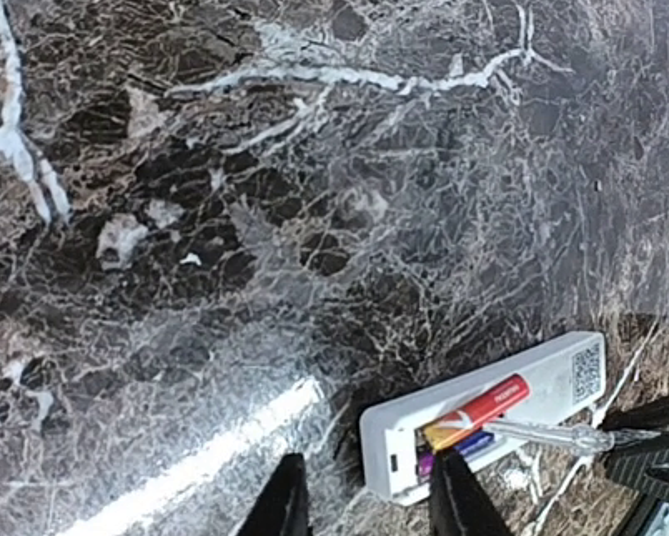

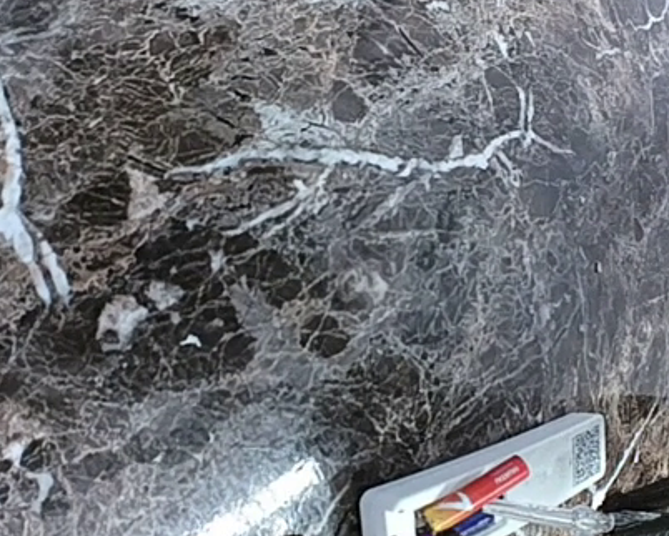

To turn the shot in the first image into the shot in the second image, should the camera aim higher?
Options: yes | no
yes
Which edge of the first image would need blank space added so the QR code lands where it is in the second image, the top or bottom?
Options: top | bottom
top
